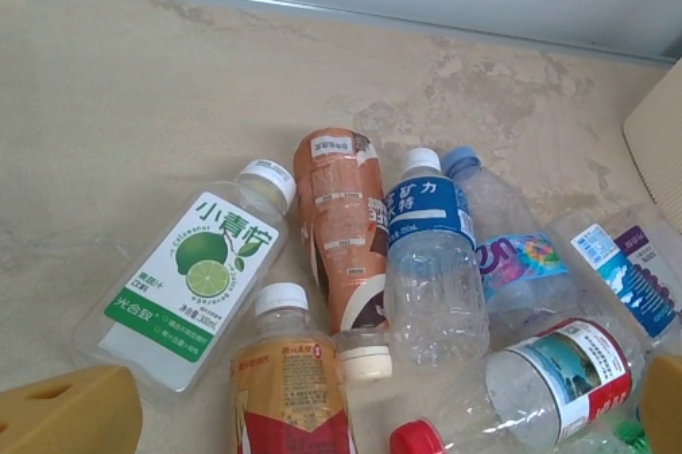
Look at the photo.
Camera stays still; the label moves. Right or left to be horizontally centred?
Right.
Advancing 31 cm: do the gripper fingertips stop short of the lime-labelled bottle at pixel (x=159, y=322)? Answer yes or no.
No.
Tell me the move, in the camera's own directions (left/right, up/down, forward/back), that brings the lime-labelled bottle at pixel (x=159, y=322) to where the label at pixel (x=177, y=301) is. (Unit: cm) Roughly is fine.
0 cm right, then 1 cm up, then 1 cm forward.
